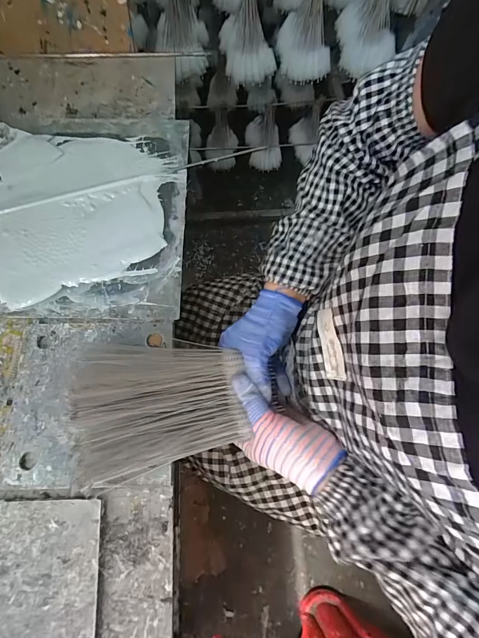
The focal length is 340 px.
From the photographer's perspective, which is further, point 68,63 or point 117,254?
point 68,63

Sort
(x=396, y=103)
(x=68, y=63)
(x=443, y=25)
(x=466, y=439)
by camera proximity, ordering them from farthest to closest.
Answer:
(x=68, y=63), (x=396, y=103), (x=443, y=25), (x=466, y=439)

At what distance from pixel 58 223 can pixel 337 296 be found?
1.291 feet

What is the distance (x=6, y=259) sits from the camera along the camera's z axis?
423mm

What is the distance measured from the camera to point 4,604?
0.312 meters

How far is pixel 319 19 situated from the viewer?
763mm

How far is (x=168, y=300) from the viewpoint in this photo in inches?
17.40

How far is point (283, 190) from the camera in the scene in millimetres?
1305

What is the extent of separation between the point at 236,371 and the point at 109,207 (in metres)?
0.301

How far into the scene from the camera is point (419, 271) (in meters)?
0.227

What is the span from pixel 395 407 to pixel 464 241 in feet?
0.354

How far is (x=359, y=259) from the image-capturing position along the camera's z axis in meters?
0.266

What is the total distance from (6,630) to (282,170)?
1.359 metres

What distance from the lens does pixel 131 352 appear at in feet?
1.278

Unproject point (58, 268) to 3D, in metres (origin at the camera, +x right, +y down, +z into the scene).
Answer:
(-0.251, -0.070, 0.430)

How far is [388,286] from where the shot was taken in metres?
0.240

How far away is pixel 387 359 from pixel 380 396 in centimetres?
2.6

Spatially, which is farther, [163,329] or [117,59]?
[117,59]

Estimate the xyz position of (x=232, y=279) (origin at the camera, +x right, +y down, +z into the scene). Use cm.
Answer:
(-1.8, -7.1, 58.9)

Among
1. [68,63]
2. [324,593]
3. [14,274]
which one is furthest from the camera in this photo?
[324,593]

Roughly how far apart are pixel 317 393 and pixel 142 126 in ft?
1.590

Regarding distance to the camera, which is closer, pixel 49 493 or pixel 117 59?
pixel 49 493

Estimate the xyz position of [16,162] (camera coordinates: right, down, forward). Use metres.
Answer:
(-0.337, -0.236, 0.462)
